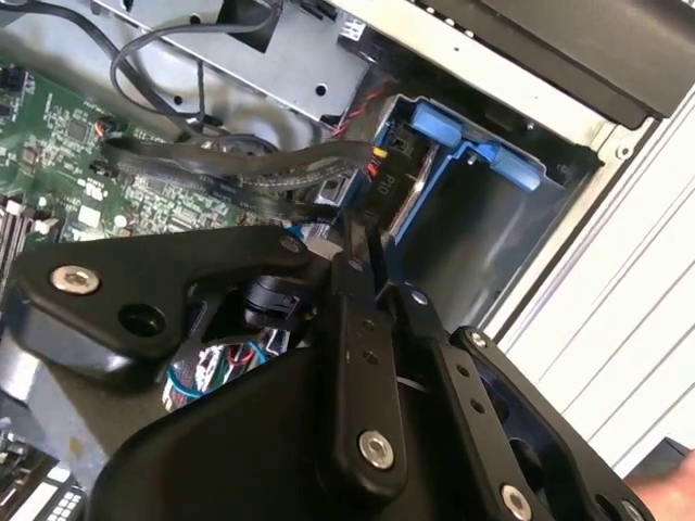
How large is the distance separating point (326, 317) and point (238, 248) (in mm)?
26

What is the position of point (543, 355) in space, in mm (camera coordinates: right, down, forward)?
(160, 78, 346)

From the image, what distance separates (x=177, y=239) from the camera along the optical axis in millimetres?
92

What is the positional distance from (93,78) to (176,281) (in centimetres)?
26.9

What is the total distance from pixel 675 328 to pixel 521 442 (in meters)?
0.320

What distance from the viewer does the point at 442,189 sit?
0.935ft

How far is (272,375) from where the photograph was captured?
80 mm

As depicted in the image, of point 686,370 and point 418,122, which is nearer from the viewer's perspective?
point 418,122

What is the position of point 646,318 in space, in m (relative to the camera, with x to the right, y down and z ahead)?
(0.234, 0.047, 0.332)

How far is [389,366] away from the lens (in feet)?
0.279

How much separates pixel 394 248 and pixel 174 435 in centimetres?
10.2

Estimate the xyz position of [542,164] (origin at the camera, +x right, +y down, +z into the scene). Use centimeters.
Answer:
(6.7, -3.2, 14.6)

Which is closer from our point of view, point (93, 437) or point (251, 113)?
point (93, 437)

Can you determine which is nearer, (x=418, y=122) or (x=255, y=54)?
(x=418, y=122)

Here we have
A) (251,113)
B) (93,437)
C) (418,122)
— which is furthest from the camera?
(251,113)

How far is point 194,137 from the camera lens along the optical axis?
27.8 cm

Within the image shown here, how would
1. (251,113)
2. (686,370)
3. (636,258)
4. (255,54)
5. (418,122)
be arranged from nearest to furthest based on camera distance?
(418,122) → (255,54) → (251,113) → (636,258) → (686,370)

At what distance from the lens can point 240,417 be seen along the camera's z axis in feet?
0.227

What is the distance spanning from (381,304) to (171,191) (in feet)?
0.716

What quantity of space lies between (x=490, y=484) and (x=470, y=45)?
0.113 meters

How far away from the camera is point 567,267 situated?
32.1 centimetres

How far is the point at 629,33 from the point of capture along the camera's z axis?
12.2 cm

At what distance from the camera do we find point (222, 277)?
0.301ft
